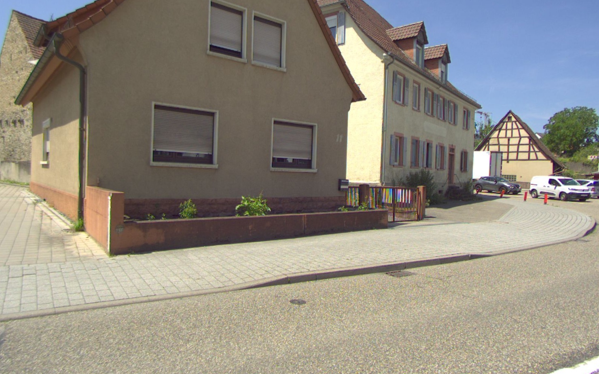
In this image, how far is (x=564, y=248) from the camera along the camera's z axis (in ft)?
33.0

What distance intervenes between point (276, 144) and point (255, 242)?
453 cm

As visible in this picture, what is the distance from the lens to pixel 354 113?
20.6 meters

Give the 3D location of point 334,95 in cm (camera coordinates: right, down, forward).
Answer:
(111, -286, 1304)

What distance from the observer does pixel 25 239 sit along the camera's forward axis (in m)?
6.82

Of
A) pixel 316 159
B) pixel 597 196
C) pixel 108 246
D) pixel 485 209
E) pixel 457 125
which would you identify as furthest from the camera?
pixel 597 196

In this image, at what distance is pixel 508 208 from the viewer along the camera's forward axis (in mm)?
20583

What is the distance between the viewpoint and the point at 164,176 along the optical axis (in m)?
9.37

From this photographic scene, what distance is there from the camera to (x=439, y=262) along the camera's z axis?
771 cm

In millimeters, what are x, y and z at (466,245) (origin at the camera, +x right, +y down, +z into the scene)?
(3707, 1259, 9239)

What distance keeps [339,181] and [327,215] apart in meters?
3.21

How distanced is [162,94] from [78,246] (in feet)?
13.4

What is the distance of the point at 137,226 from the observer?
6.70m

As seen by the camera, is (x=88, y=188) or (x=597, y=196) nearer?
(x=88, y=188)

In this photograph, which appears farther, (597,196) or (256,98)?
(597,196)

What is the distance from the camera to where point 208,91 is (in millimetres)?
9952

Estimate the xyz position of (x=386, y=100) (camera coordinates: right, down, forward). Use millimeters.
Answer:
(4364, -4229, 20435)

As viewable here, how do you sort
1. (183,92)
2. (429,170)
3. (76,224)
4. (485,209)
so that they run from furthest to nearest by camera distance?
(429,170) → (485,209) → (183,92) → (76,224)

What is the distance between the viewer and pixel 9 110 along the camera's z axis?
21.9 meters

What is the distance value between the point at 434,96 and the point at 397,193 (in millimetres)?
10947

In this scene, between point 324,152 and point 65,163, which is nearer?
point 65,163

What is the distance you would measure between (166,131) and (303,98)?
175 inches

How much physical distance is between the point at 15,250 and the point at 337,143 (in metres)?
9.51
